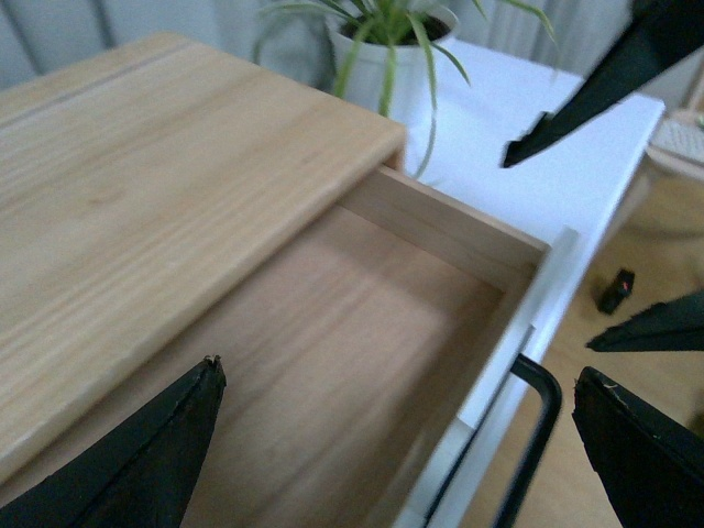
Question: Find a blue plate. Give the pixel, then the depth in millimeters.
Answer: I can't tell, because I don't see any blue plate.

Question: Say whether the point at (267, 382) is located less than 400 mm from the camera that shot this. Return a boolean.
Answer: true

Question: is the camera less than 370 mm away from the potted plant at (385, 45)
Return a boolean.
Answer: false

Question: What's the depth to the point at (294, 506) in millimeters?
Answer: Somewhere near 226 mm.

